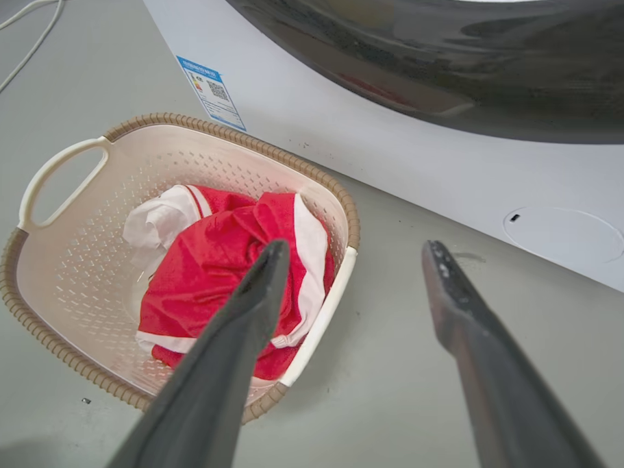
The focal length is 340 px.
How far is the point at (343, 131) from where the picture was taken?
38.6 centimetres
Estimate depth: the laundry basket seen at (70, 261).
41.3 centimetres
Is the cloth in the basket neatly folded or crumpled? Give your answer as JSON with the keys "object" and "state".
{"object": "cloth", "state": "crumpled"}
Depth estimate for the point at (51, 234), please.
39.2 centimetres
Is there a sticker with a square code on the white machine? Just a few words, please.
Yes, there is.
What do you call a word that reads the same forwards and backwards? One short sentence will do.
A word that reads the same in both directions is called a palindrome.
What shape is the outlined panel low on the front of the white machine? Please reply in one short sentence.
The outlined panel is an oval or rounded shape.
